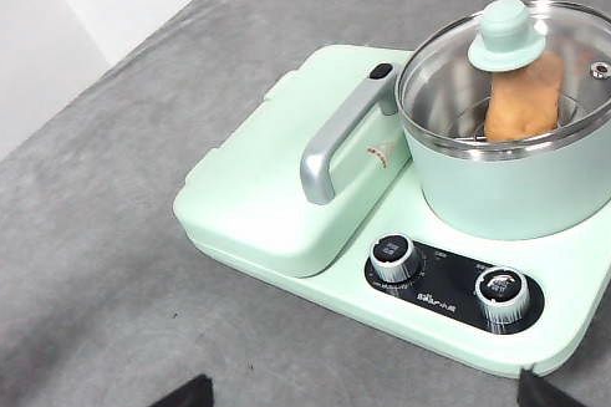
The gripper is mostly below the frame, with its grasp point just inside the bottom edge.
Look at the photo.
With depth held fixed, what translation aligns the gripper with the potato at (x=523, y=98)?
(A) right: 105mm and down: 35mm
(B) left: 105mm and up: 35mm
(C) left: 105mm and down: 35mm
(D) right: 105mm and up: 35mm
D
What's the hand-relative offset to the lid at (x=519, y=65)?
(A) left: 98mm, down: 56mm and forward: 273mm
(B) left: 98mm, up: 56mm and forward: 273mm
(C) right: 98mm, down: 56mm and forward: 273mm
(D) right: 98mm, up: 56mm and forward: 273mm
D
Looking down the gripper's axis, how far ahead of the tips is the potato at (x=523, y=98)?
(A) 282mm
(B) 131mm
A
